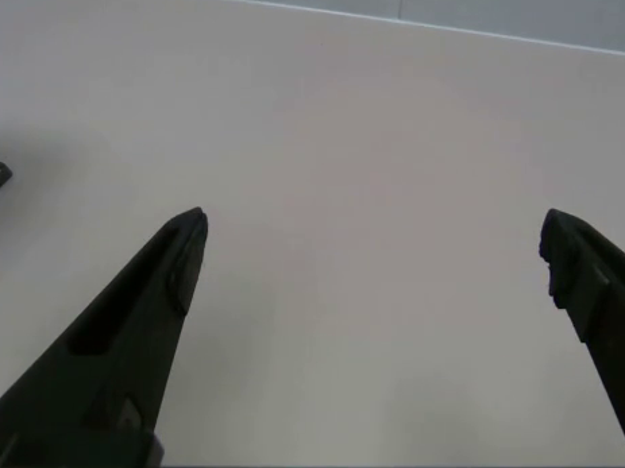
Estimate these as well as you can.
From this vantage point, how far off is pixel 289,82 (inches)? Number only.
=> 19.2
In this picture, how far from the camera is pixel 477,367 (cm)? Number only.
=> 30.4
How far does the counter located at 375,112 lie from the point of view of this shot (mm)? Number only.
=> 451
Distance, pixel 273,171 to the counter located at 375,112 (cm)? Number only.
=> 12.6
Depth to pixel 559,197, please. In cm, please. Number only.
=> 37.5
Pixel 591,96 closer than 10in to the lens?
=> nope
